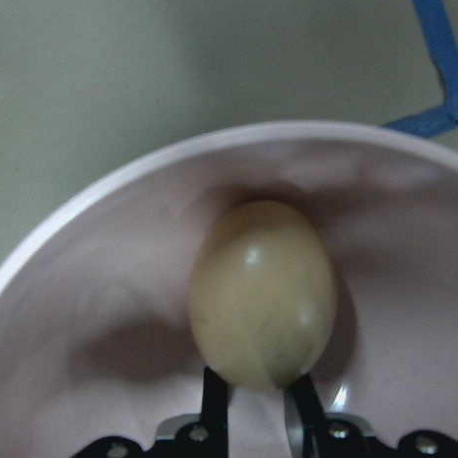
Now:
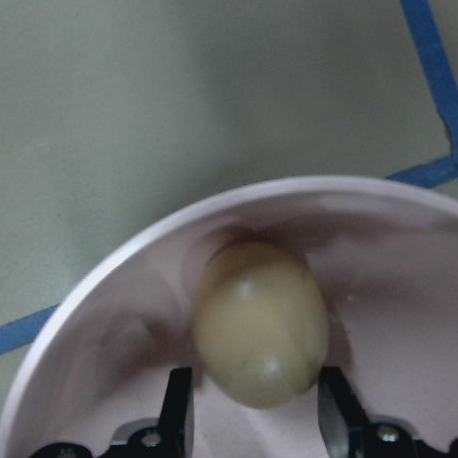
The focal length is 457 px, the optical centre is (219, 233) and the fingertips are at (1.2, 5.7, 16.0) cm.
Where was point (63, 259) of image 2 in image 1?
[23, 218]
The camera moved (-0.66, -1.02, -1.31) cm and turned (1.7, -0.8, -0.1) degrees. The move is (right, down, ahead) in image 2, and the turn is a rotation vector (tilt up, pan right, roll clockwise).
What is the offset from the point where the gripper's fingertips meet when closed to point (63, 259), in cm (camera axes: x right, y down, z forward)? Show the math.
Same point in image 1: (23, 218)
Lens distortion: small
Without the rotation = (23, 218) rotated by (-1.7, 0.8, 0.1) degrees = (31, 231)
Parallax in x = 31 - 63 = -32 px
Pixels from centre = 31 - 219 = -188 px
Depth = (focal length × move right - pixels from centre × move ahead) / parallax = (457 × (-0.66) - (-188) × (-1.31)) / (-32) = (-301.62 - 246.28) / (-32) = -547.9 / (-32) = 17.1 cm
Right of the camera = (x - centre x) × depth / focal length = (63 - 219) × 17.1 / 457 = -5.8 cm
Down from the camera = (y - centre y) × depth / focal length = (259 - 233) × 17.1 / 457 = 1.0 cm
From the fingertips = (right, down, depth) - fingertips = (-5.8, 1.0, 17.1) - (1.2, 5.7, 16.0) = (-7.0, -4.7, 1.1) cm
Between the fingers? no
